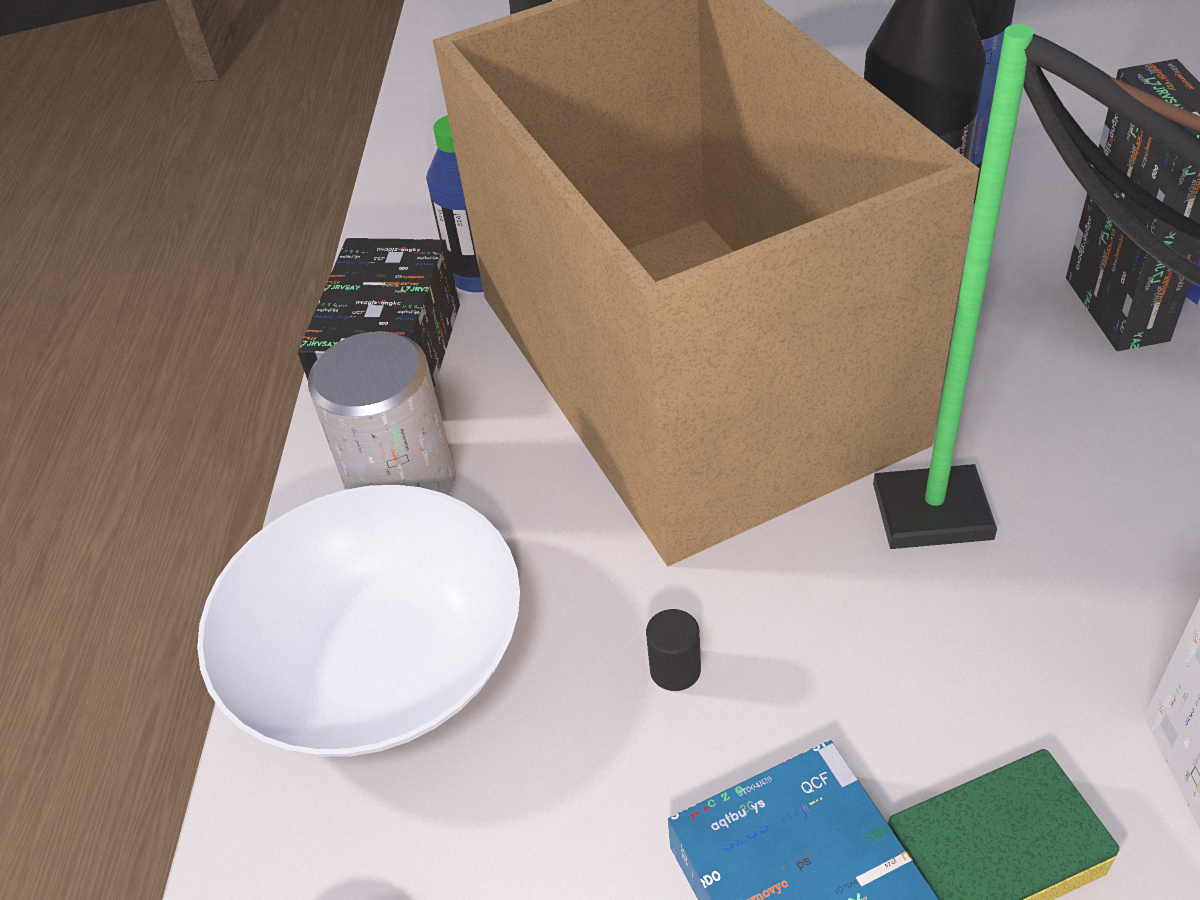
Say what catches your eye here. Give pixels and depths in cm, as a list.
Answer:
- sponge (1008, 835): 60.5 cm
- cylinder (674, 649): 67.9 cm

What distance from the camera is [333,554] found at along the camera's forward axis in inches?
30.41

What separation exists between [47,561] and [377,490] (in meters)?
1.179

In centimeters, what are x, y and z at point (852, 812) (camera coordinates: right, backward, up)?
(12.6, -61.2, -18.1)

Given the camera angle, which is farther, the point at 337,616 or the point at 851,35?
the point at 851,35

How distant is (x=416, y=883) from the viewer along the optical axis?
2.115 feet

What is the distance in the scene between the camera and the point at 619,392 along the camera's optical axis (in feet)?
2.349

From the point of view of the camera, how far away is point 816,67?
2.453 feet

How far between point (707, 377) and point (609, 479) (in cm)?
17.1

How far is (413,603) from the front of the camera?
0.762 m

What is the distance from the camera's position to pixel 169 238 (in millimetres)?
2239

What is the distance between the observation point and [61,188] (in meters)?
2.378

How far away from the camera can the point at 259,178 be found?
234.4 centimetres

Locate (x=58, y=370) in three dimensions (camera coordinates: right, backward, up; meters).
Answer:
(-0.890, -2.019, 0.131)

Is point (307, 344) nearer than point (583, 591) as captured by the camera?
No

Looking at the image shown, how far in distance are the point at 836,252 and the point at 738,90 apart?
0.254 metres

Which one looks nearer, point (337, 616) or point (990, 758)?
point (990, 758)

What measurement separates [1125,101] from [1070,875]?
365 millimetres
